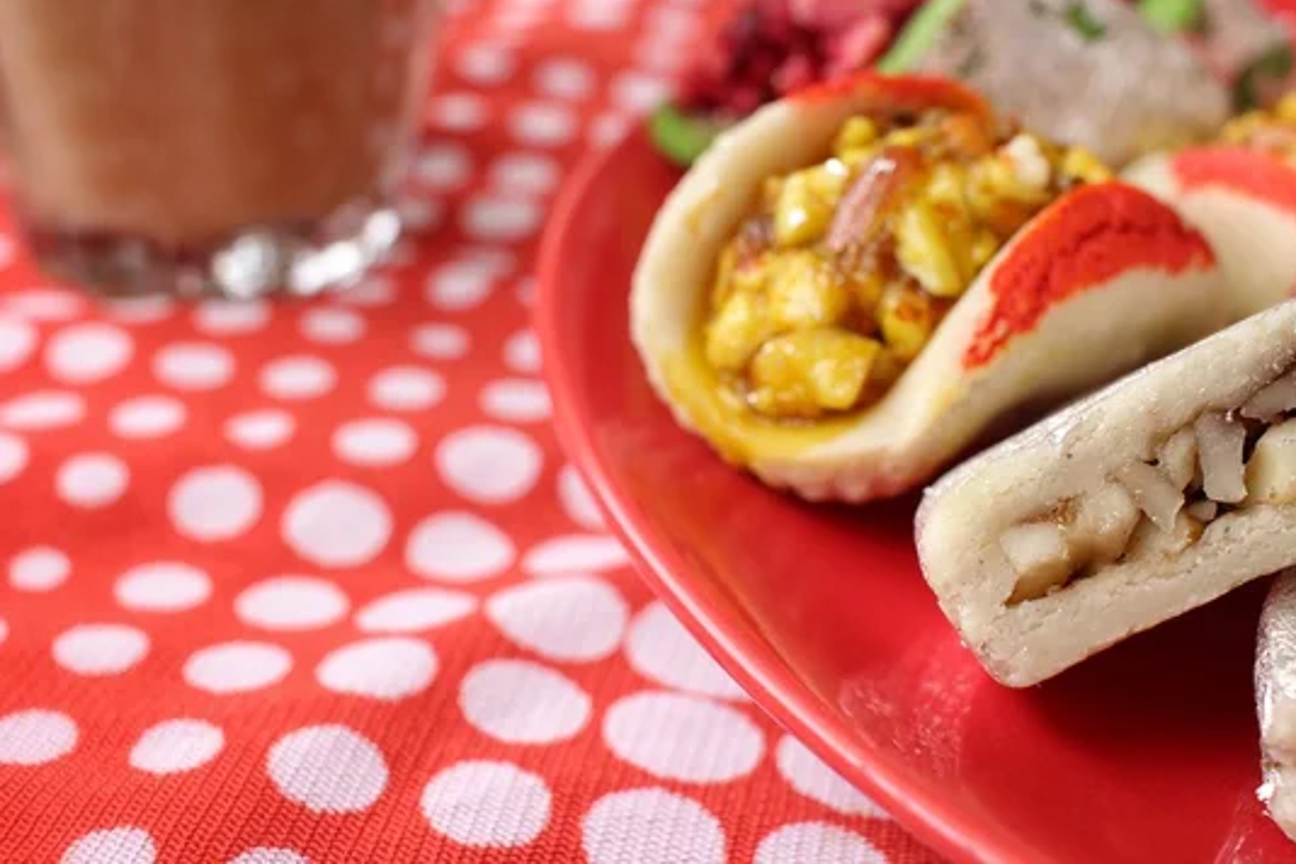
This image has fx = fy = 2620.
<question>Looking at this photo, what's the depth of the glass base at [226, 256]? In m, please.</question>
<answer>Depth: 0.352 m.</answer>
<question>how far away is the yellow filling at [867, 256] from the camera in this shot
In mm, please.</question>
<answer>286 mm, roughly.</answer>
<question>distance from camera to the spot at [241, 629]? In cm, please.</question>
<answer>28.7 cm.</answer>
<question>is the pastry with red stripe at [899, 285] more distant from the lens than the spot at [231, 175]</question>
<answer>no</answer>
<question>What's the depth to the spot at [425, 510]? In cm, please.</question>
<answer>The spot at [425, 510] sits about 31.1 cm away.</answer>
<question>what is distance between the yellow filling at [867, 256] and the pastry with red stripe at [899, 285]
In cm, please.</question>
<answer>That's roughly 0.5 cm.</answer>
